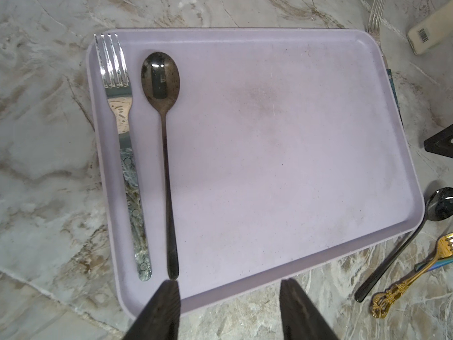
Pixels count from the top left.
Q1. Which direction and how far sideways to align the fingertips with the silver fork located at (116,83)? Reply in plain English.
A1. The lateral shift required before the jaws line up with the silver fork located at (116,83) is 116 millimeters to the left.

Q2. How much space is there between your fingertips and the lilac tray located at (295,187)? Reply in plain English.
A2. The distance separating the lilac tray located at (295,187) from the fingertips is 183 millimeters.

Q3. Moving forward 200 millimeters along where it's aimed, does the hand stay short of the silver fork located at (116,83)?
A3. no

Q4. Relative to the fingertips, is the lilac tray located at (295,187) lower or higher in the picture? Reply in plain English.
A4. The lilac tray located at (295,187) is higher in the picture.

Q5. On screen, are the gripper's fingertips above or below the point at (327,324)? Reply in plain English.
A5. The gripper's fingertips appear above the point at (327,324) in the frame.

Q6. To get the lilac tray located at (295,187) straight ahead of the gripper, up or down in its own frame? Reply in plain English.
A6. To aim directly at the lilac tray located at (295,187), the end effector must shift, in its own frame, down.

